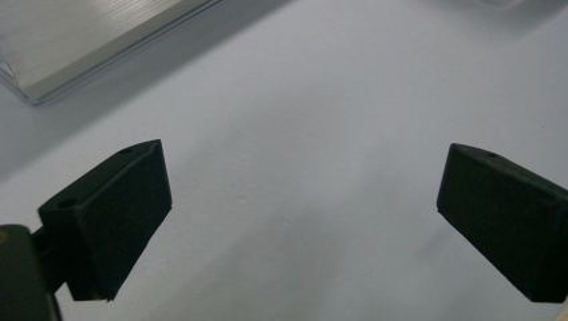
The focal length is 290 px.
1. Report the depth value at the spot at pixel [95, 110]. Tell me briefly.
The distance between the lens and the spot at pixel [95, 110] is 0.18 meters.
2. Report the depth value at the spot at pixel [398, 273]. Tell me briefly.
The distance between the lens and the spot at pixel [398, 273] is 0.12 meters.
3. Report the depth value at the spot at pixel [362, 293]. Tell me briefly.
The distance between the lens and the spot at pixel [362, 293] is 0.12 meters.
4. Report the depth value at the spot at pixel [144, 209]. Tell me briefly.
The distance between the lens and the spot at pixel [144, 209] is 0.08 meters.
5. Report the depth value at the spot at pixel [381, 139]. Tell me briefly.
The distance between the lens and the spot at pixel [381, 139] is 0.16 meters.
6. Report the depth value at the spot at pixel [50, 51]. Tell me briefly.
The distance between the lens and the spot at pixel [50, 51] is 0.19 meters.
